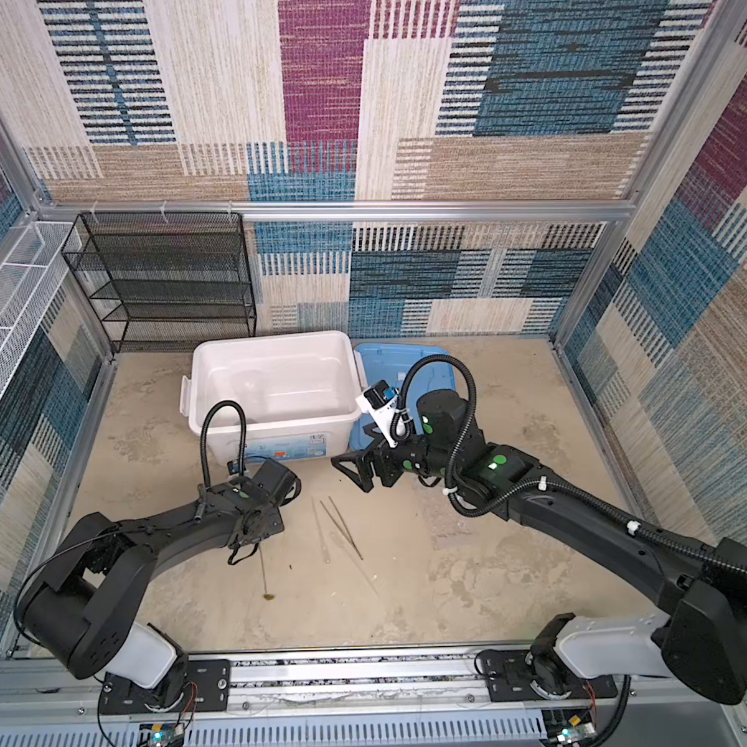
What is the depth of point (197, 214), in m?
0.95
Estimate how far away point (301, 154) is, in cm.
90.2
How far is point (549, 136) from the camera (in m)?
0.89
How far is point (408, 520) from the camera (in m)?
0.92
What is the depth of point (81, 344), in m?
1.15
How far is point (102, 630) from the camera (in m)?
0.43
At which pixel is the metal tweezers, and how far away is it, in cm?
(348, 536), 90.1 cm
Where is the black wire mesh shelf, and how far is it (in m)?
(147, 276), 1.109 m
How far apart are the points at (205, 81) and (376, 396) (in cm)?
60.6
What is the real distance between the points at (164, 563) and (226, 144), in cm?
74.0
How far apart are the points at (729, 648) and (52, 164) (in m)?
1.19
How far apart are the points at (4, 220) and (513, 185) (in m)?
0.99
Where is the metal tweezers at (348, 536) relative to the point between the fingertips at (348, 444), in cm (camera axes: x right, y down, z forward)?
0.9, 19.1, 12.3
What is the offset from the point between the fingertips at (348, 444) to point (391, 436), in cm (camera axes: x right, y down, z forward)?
5.6, -2.4, -9.8
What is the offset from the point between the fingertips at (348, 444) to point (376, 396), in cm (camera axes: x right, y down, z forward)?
3.3, -8.2, -10.6
